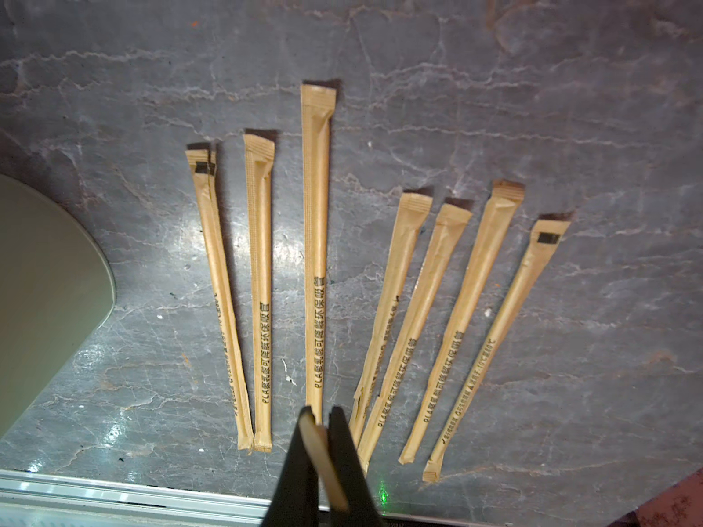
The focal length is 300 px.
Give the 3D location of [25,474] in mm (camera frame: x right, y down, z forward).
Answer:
(-322, 194, 267)

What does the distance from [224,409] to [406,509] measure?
0.24 meters

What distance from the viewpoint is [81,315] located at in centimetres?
14.2

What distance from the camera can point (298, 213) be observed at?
149mm

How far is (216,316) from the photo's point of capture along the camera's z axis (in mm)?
180

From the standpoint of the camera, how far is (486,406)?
24.2 cm

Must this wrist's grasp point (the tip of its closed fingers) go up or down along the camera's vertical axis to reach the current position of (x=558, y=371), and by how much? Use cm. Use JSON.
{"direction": "down", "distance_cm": 2.2}

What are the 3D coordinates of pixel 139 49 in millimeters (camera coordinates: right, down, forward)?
(-85, -79, 109)

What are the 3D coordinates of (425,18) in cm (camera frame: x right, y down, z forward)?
(2.7, -8.6, 11.3)

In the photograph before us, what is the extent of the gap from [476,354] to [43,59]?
26.9 cm

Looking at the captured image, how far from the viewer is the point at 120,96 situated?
11.6 centimetres

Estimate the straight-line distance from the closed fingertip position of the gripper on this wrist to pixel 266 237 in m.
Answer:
0.09

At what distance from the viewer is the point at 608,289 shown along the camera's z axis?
187 millimetres

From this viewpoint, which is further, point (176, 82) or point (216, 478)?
point (216, 478)

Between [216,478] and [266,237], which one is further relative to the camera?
[216,478]

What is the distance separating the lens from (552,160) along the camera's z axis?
14.5cm

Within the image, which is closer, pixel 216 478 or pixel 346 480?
pixel 346 480

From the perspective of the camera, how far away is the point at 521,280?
176 millimetres

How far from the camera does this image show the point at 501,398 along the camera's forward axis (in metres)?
0.24

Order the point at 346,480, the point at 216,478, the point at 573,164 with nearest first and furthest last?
the point at 346,480 → the point at 573,164 → the point at 216,478

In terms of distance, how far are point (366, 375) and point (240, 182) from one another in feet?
0.49

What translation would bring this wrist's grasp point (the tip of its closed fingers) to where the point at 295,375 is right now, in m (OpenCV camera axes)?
(-0.033, 0.026, 0.117)

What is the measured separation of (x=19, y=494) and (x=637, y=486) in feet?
2.07

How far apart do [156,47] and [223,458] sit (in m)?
0.29

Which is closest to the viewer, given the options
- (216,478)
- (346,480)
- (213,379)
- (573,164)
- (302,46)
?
(346,480)

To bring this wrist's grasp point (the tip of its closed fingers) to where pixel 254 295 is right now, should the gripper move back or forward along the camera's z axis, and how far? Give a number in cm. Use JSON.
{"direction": "forward", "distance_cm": 7.5}

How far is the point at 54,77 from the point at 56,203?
0.06m
